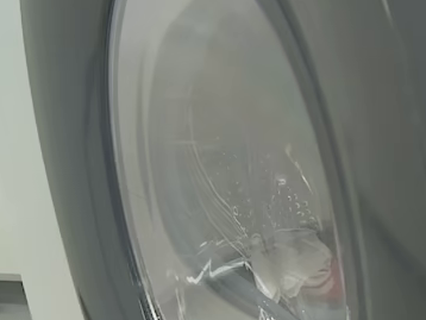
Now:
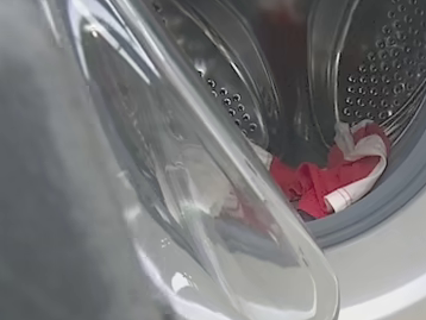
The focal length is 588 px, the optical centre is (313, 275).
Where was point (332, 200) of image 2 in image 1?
hidden
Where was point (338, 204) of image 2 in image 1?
hidden
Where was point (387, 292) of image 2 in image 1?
out of view
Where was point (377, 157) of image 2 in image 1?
out of view
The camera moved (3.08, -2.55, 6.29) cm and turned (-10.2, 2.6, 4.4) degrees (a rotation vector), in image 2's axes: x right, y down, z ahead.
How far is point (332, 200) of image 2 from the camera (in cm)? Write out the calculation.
Match in image 1: hidden, so can't triangulate
Depth by eye ≈ 45.4 cm
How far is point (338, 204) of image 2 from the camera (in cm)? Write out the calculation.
Match in image 1: hidden, so can't triangulate
Depth by eye ≈ 45.4 cm
